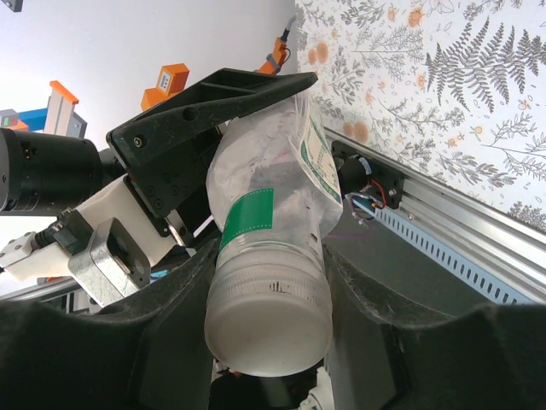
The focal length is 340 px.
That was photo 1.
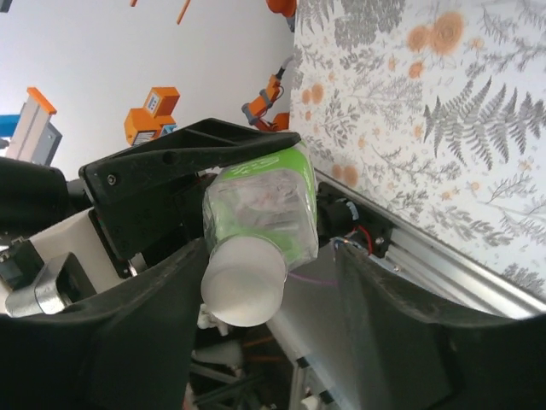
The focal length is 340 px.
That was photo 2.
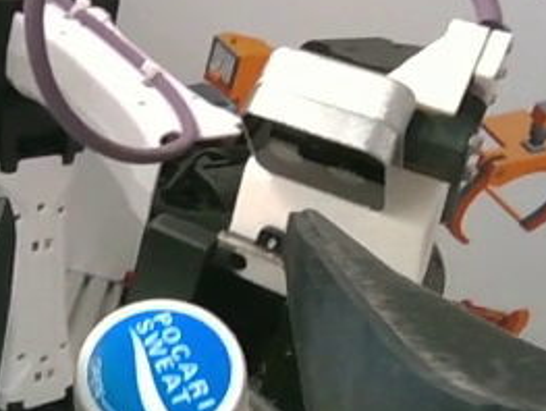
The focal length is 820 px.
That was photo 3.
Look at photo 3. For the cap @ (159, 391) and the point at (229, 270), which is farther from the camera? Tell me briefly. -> That would be the point at (229, 270).
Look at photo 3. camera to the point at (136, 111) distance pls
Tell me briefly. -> It's roughly 41.5 centimeters from the lens.
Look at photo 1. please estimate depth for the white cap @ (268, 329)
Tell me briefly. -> Somewhere near 9.8 centimeters.
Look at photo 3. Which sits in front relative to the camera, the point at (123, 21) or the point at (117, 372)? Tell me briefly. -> The point at (117, 372) is closer.
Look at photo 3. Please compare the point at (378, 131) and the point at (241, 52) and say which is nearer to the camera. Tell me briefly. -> Going with the point at (378, 131).
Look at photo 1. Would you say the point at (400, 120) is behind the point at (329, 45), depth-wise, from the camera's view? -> nope
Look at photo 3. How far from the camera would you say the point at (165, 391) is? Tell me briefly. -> 13.5 centimeters, roughly.
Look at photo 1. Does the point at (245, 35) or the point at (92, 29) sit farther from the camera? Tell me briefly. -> the point at (245, 35)
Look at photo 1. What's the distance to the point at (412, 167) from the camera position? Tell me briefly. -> About 52.7 centimeters from the camera.
